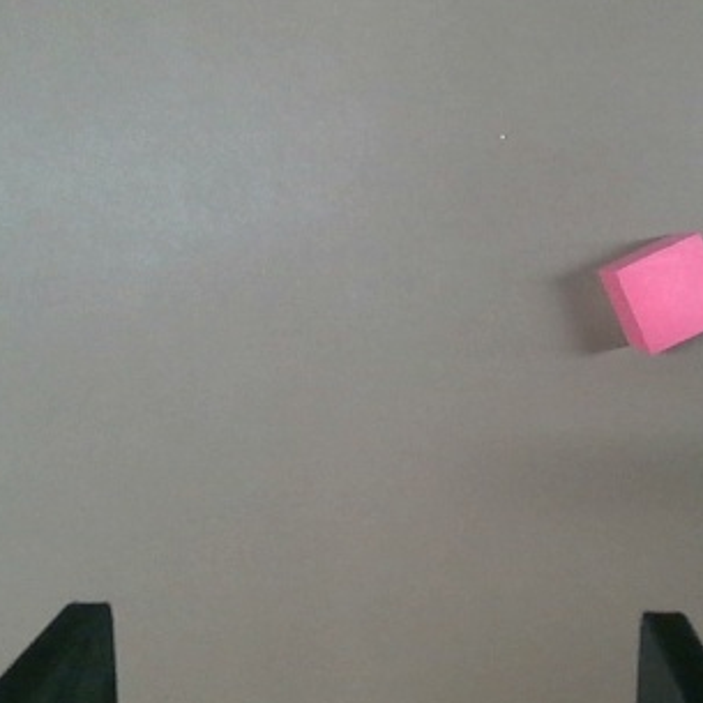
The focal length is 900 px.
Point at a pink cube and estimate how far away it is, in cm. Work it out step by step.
Position in the image: (664, 289)
Edges: (647, 247), (688, 338)
Apparent span = √((688 − 647)² + (338 − 247)²) = 100 px
Actual span ≈ 6.3 cm
Distance from the camera = focal length × actual span / apparent span = 900 × 6.3 / 100 = 56.7 cm
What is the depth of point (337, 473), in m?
0.638
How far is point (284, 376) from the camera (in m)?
0.632
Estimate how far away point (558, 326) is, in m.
0.629
